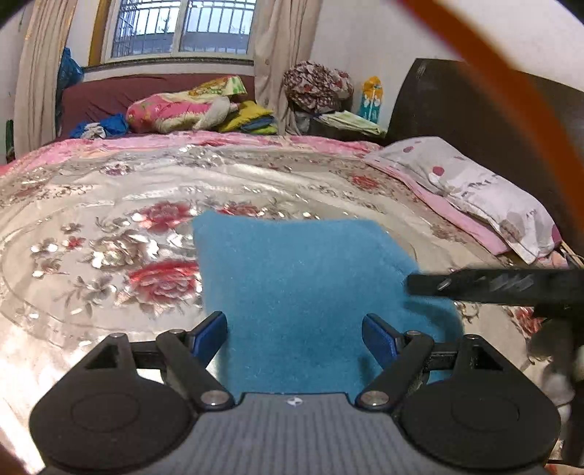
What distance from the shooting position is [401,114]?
139.2cm

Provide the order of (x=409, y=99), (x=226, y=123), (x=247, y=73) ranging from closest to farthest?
(x=409, y=99), (x=226, y=123), (x=247, y=73)

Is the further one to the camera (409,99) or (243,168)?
(409,99)

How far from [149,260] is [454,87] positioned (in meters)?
1.501

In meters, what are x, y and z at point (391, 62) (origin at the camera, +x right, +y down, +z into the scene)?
(0.689, -1.352, 1.499)

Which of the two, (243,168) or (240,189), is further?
(243,168)

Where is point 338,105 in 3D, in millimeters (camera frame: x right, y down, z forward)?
(346, -1173, 1926)

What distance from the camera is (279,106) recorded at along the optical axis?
2.026m

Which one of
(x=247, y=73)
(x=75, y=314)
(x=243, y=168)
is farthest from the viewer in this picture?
(x=247, y=73)

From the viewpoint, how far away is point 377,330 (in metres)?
0.122

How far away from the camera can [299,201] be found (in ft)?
1.872

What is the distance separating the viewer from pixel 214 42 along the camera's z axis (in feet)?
6.209

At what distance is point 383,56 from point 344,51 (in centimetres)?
54.1

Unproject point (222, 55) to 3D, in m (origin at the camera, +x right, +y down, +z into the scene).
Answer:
(-0.635, -1.720, 1.858)

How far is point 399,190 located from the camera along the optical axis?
0.808 m

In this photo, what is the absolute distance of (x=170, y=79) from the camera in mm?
1689

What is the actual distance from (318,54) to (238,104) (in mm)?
1097

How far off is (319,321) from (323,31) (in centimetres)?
274.7

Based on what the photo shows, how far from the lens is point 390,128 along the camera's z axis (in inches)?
58.43

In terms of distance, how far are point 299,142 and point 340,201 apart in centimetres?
68.4

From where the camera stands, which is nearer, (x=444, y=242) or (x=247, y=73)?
(x=444, y=242)

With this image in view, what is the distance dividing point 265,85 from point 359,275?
2228 millimetres

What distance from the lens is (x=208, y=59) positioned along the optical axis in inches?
71.64
